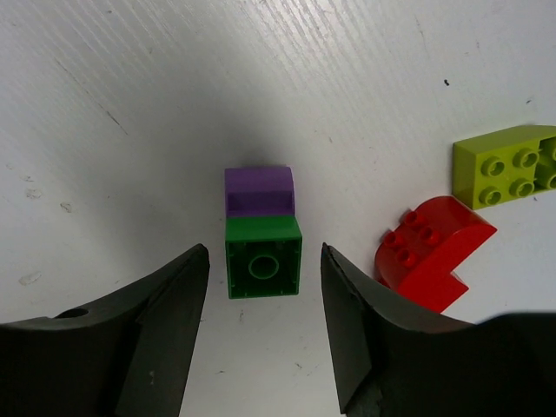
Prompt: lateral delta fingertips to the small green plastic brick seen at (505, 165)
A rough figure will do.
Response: 11 centimeters to the right.

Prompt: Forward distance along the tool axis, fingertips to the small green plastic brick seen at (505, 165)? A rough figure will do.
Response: ~4 centimeters.

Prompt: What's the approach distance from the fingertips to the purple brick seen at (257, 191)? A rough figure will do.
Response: ~2 centimeters.

